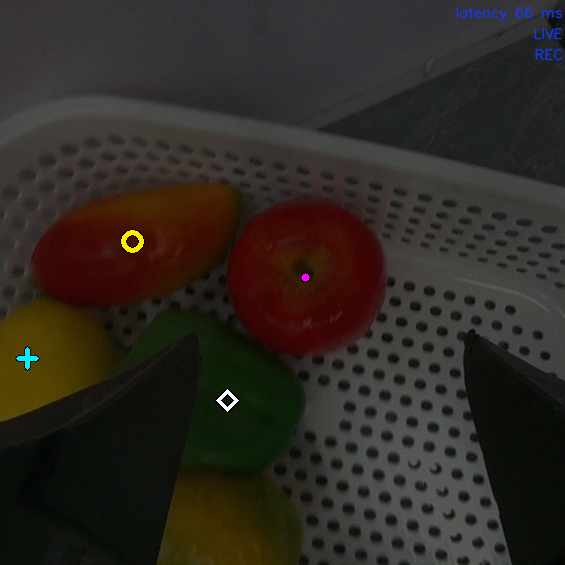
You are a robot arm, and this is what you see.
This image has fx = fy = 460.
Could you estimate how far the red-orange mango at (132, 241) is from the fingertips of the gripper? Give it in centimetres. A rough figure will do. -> 13
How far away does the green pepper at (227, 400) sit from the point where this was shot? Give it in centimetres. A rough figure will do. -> 21
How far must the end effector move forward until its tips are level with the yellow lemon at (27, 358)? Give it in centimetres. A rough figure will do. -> 3
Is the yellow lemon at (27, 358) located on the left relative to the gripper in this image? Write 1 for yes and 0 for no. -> 1
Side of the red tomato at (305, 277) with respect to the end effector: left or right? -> left
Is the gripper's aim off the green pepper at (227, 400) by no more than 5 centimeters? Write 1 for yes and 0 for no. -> 0
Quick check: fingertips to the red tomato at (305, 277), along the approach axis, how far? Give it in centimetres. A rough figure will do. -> 6
